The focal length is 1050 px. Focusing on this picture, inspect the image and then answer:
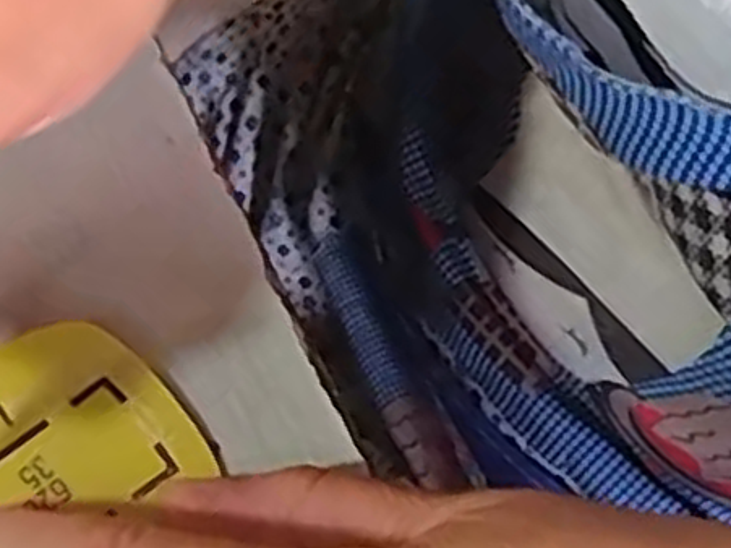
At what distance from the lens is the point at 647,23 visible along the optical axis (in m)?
0.21

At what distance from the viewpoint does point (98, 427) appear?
0.21 m

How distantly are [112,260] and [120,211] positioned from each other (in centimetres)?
1.2

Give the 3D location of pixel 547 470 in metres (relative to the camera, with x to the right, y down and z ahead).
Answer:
(0.054, 0.058, 0.310)

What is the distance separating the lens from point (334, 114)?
1.468 ft

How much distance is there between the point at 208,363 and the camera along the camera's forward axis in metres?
0.22

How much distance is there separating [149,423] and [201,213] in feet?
0.17

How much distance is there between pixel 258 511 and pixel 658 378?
128mm

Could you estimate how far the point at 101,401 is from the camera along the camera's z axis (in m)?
0.21

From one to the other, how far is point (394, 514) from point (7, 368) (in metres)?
0.09

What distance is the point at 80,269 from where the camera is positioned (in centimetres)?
22.8

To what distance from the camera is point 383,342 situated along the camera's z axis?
40.4 centimetres

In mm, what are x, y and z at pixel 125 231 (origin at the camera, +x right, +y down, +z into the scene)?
(-53, -9, 232)

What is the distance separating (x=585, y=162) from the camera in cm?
26.6

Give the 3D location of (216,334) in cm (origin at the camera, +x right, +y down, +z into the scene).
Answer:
(-3.2, 1.3, 22.1)

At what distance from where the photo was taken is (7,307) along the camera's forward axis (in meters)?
0.22
